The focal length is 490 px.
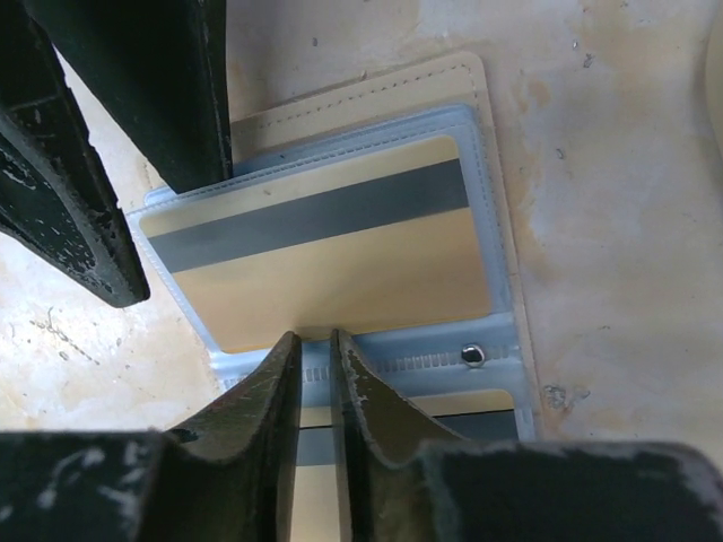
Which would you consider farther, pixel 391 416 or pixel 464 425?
pixel 464 425

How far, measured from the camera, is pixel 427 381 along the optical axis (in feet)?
0.466

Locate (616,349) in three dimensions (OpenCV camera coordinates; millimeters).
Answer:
(69, 21, 137)

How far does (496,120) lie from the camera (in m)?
0.129

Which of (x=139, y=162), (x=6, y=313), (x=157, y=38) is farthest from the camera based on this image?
(x=6, y=313)

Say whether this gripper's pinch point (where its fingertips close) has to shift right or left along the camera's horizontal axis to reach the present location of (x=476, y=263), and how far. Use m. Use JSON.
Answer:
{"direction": "right", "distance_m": 0.044}

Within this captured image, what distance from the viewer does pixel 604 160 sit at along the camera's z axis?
12.6 centimetres

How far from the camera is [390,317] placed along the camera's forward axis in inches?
5.55

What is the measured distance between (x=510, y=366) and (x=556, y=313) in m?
0.019

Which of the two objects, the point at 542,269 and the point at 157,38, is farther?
the point at 542,269

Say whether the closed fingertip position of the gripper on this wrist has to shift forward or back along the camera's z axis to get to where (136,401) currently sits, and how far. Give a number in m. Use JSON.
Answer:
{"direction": "forward", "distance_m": 0.027}

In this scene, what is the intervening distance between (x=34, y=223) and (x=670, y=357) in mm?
158

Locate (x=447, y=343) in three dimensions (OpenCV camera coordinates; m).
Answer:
(0.024, 0.021, 0.141)

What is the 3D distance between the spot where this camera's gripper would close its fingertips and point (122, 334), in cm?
7.5

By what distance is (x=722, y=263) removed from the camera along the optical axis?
0.416 ft

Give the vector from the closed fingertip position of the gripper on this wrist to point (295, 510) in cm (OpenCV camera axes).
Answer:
(-0.7, 5.3, 0.2)

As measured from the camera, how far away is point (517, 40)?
0.123 m

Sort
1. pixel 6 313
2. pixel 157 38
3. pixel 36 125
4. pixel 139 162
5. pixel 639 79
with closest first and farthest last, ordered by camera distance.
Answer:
pixel 36 125, pixel 157 38, pixel 639 79, pixel 139 162, pixel 6 313

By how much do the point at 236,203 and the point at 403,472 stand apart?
99 millimetres

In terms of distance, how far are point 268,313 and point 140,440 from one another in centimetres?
11.2

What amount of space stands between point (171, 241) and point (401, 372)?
2.99 inches

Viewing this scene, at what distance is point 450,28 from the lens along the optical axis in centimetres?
12.5

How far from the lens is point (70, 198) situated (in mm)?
81

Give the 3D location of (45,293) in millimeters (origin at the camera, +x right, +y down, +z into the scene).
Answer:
(-116, 8, 171)

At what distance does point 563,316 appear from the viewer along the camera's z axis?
137 millimetres

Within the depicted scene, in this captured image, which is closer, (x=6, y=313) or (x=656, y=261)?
(x=656, y=261)

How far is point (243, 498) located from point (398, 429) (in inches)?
1.18
